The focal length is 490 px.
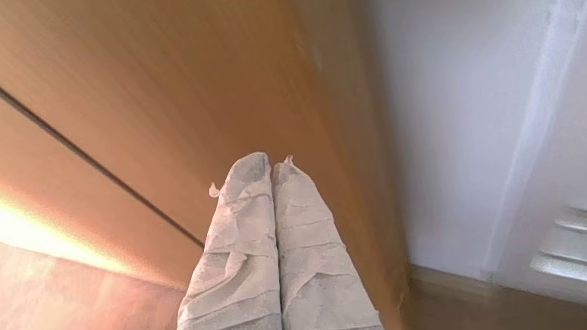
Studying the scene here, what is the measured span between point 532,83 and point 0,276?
106.0 cm

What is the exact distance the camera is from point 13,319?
92.5cm

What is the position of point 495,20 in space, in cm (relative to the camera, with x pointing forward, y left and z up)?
(28.8, -10.6, 7.7)

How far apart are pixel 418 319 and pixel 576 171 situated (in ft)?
1.36

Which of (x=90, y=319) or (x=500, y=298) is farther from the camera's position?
(x=90, y=319)

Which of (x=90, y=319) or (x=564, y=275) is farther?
(x=90, y=319)

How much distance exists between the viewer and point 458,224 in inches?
21.81

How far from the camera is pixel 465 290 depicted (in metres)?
0.74

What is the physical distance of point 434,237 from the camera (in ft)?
2.01

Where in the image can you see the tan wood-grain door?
(74,52)

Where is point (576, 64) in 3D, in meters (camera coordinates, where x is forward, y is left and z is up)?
(0.306, -0.155, 0.055)

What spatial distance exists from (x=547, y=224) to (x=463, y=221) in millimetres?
74

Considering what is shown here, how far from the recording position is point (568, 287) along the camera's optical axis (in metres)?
0.71

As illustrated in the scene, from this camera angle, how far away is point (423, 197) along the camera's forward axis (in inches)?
20.36

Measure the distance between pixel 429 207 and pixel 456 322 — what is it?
304mm

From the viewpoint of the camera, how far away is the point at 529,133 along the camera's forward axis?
0.37m

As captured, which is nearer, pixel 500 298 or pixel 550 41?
pixel 550 41

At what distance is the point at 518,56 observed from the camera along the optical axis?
12.04 inches
